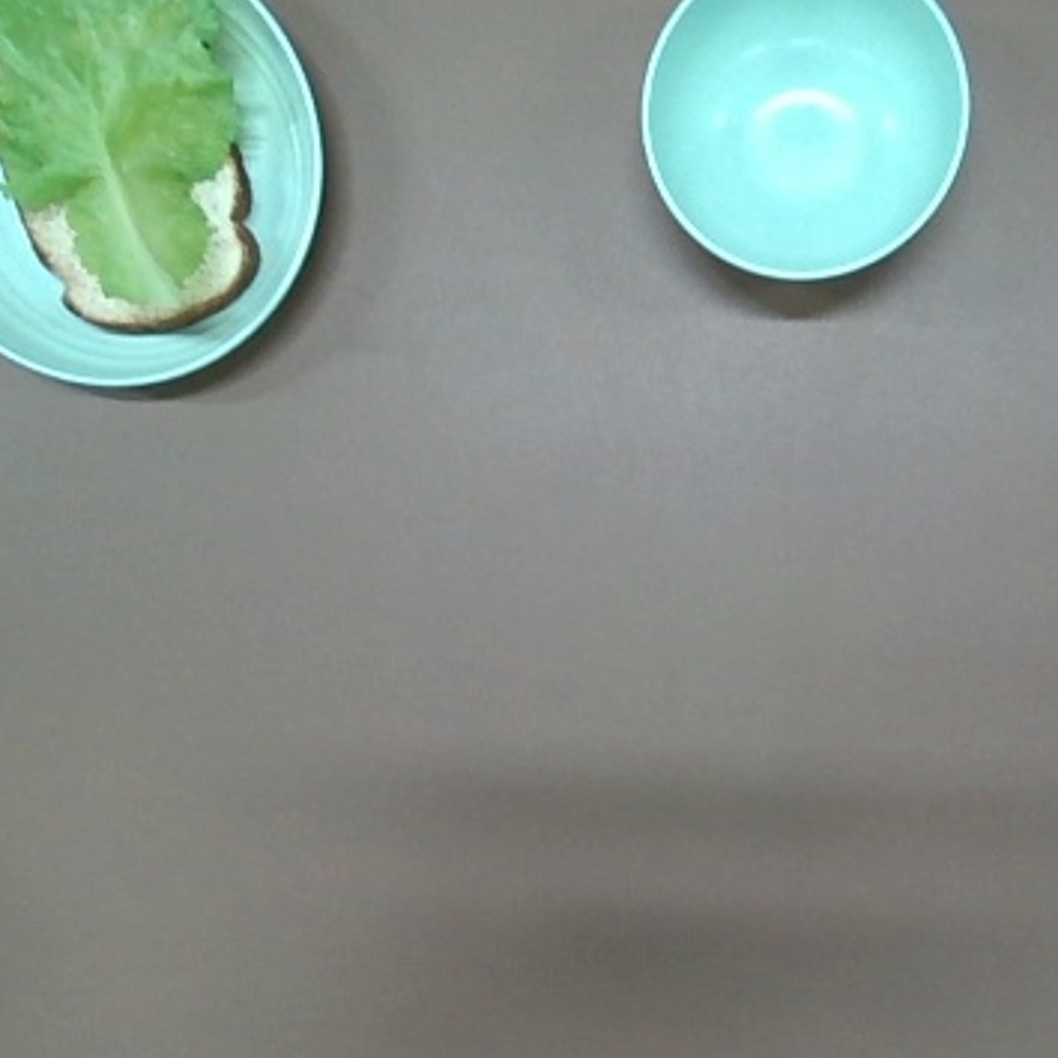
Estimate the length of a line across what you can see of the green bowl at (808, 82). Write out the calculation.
Physical span: about 13.7 cm
Edge pixels: (644, 110), (969, 110)
Span in the image = 969 - 644 = 325 px
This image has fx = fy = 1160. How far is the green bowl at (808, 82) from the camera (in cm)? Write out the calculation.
Distance = focal length * physical span / span in the image = 1160 * 13.7 / 325 = 48.9 cm
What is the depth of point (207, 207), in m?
0.525
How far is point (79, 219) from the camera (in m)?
0.511
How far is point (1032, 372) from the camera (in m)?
0.538
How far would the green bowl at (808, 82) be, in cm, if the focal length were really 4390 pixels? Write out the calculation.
Distance = focal length * physical span / span in the image = 4390 * 13.7 / 325 = 185.1 cm
